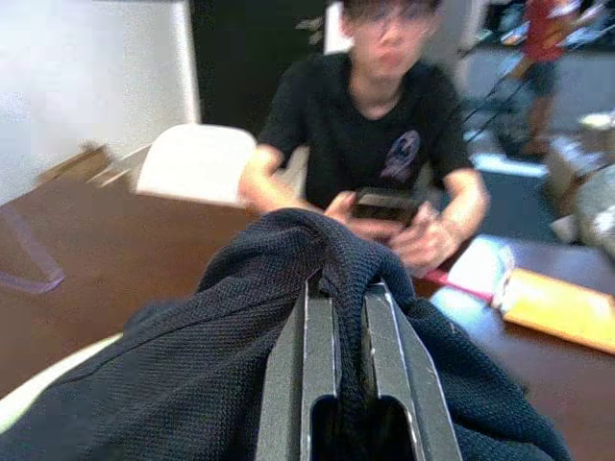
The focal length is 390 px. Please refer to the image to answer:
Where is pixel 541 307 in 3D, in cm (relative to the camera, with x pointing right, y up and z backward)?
(31.2, -10.7, -52.0)

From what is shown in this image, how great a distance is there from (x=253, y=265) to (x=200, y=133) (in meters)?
0.855

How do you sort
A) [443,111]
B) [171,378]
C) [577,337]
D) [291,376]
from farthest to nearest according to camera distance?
[443,111], [577,337], [171,378], [291,376]

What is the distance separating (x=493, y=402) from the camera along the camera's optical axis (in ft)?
0.314

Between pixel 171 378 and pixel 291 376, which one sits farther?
pixel 171 378

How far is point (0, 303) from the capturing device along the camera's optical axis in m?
0.511

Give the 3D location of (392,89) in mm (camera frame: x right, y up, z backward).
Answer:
(168, 281, -787)

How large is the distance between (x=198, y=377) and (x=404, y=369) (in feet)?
0.177

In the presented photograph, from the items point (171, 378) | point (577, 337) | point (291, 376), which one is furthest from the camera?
point (577, 337)

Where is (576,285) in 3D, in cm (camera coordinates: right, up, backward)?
(40.1, -8.6, -58.1)

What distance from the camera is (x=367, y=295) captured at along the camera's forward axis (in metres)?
0.089

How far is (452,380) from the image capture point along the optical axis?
9.8 centimetres

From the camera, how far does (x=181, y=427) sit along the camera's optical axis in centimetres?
8.7

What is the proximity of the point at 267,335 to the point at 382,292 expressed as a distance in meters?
0.033

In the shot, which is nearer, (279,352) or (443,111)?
(279,352)

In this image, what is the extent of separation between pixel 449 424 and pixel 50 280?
629mm

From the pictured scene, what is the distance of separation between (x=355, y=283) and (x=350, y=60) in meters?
0.813

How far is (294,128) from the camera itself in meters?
0.849

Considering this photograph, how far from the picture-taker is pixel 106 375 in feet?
0.406

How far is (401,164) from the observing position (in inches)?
35.85

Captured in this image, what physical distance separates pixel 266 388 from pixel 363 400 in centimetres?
1.9

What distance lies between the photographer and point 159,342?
0.399ft

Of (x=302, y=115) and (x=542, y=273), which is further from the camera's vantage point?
(x=302, y=115)
